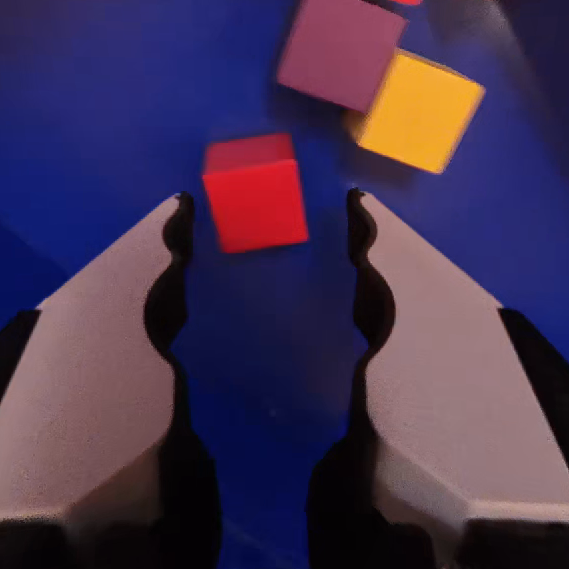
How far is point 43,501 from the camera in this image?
65 mm

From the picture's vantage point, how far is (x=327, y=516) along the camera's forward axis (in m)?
0.153

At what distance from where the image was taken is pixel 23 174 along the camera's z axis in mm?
162

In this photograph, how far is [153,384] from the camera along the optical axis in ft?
0.261

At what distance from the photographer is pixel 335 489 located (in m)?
0.158

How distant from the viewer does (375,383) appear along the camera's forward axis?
0.262 ft
